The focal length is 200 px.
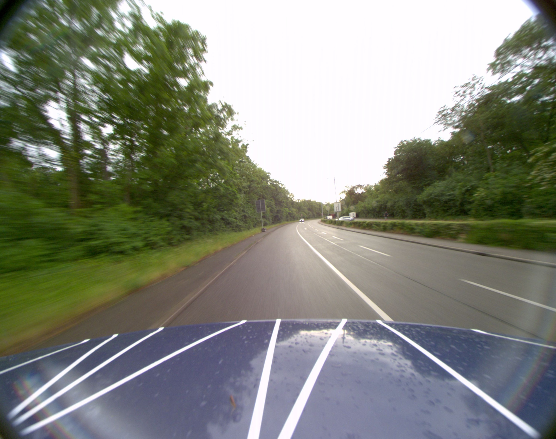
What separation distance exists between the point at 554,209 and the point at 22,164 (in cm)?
3499

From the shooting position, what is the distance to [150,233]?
8.83m

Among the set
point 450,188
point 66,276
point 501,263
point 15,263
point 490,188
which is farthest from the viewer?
point 450,188

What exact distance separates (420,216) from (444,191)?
1460 centimetres

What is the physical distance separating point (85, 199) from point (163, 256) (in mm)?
6227

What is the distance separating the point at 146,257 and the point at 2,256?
4.06 m

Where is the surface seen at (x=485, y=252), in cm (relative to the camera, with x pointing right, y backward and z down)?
(809, -767, 119)

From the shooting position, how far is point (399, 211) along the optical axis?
46.5m

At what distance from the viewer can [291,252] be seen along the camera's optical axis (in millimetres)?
9860

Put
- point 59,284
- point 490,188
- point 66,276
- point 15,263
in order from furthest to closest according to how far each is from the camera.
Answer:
1. point 490,188
2. point 66,276
3. point 59,284
4. point 15,263

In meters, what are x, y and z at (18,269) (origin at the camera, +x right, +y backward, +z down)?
(-6.17, -4.62, 1.13)

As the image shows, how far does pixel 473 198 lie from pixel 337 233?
1750 cm

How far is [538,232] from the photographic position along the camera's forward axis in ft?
21.8

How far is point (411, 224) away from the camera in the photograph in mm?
13425

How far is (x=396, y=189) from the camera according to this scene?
5455cm

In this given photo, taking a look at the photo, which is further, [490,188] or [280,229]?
[280,229]

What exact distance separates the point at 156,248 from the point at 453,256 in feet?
41.3

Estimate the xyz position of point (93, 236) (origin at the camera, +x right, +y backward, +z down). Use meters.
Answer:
(-6.60, -6.94, 0.54)

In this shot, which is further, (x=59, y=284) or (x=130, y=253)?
(x=130, y=253)

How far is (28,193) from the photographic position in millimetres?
10765

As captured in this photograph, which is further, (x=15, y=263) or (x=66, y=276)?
(x=66, y=276)

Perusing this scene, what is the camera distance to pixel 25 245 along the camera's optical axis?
18.0 ft

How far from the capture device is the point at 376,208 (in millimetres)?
60771
